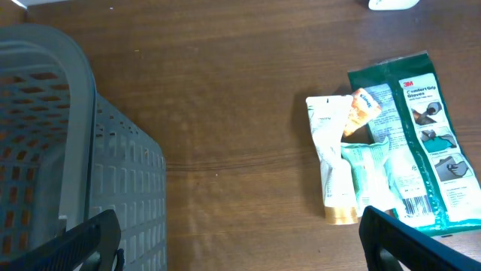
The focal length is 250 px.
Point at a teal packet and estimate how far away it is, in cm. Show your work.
Pixel: (431, 176)
Endpoints: (389, 59), (448, 233)
Apparent size = sqrt((448 - 389)^2 + (233 - 59)^2) = 184 px
True size: about 30.8 cm
Depth = focal length * true size / apparent size = 250 * 30.8 / 184 = 41.8 cm
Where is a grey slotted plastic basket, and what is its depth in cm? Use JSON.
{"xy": [83, 164], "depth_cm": 16.5}
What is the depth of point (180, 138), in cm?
45.7
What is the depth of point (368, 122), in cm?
42.3
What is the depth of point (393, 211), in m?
0.393
